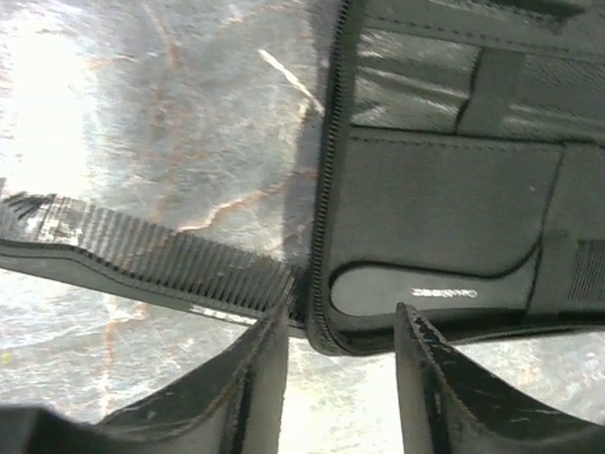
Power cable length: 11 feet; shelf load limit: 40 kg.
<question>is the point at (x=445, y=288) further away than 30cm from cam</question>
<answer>no</answer>
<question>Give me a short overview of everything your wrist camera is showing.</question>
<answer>An open black case with a zip edge and inner pockets lies on a grey, marble-like surface with brownish veins. A black comb stretches out to the left of the case, and a dark handle-like shape with pale lettering rests inside it. Two dark gripper fingers reach in from the bottom of the view.</answer>
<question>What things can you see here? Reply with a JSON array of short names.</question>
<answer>["black zip case", "black comb", "dark handle with pale lettering", "marble-like surface", "gripper fingers"]</answer>
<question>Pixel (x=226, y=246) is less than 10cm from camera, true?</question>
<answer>no</answer>
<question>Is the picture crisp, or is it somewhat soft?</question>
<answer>It is somewhat soft, with fine details such as the small lettering blurred.</answer>
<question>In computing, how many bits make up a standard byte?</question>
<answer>Eight bits</answer>
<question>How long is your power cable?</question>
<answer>11 feet</answer>
